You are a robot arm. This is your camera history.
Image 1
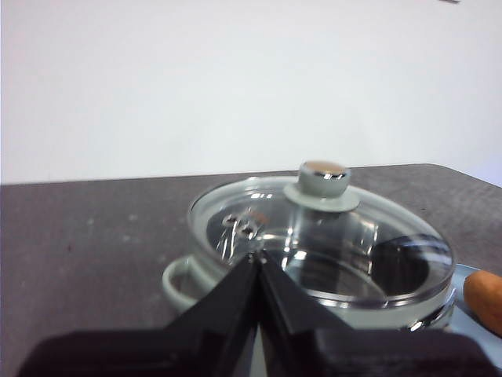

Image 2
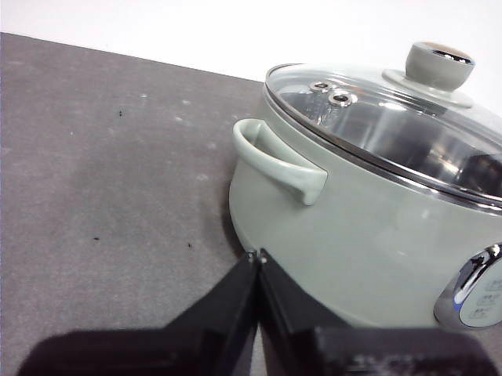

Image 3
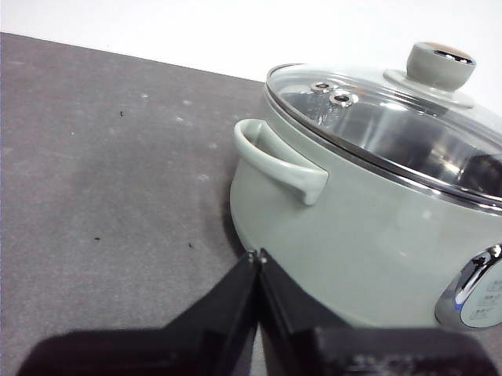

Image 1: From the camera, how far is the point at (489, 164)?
Estimated at 131.3 centimeters.
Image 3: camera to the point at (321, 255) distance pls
Its depth is about 22.9 centimeters.
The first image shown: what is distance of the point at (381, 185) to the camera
I'd estimate 89.6 centimeters.
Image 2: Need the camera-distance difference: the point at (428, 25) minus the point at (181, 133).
33.4 centimeters behind.
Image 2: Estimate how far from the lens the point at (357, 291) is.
About 22.6 centimeters from the camera.
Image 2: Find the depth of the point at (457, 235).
The point at (457, 235) sits about 19.8 centimeters away.
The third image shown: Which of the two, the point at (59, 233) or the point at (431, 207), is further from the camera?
The more distant is the point at (59, 233).
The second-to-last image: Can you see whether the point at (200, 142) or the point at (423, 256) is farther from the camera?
The more distant is the point at (200, 142).
